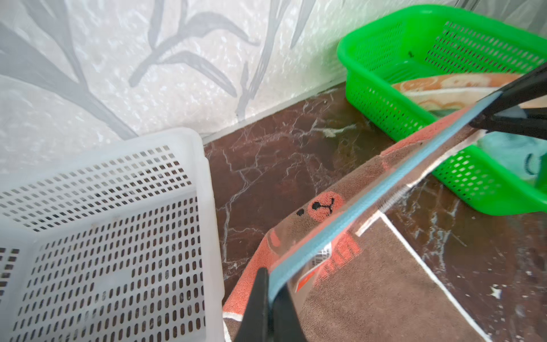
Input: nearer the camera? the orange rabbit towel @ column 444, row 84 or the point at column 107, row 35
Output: point at column 107, row 35
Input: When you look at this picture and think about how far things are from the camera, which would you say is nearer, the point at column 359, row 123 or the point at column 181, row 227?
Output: point at column 181, row 227
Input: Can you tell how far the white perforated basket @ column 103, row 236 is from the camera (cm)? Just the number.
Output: 29.8
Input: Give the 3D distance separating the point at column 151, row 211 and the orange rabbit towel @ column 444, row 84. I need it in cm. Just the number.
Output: 48.5
